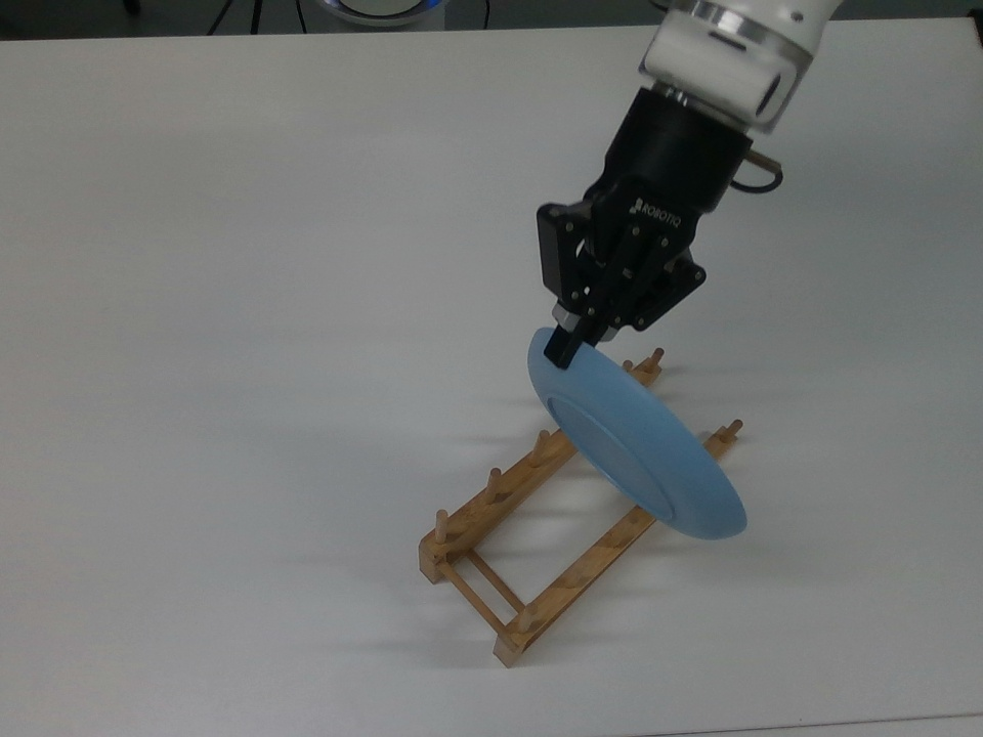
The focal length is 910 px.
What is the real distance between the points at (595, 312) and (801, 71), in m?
0.18
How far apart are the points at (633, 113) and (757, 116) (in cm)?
7.0
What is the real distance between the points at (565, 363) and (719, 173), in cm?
14.8
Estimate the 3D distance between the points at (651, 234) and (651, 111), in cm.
7.6
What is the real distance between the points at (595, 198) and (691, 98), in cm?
7.7
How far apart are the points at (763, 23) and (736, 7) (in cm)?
1.6
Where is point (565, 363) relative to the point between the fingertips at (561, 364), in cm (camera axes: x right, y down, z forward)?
0.1, -0.1, -1.4
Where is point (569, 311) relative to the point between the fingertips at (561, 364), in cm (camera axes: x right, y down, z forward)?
0.3, -3.3, -2.1
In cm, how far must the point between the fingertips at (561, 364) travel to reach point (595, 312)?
4.5
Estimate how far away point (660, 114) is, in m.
0.52
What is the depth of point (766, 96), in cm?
48.6
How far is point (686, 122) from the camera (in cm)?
51.3
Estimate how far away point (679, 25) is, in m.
0.46
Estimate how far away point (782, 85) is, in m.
0.50
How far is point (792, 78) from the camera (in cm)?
50.2
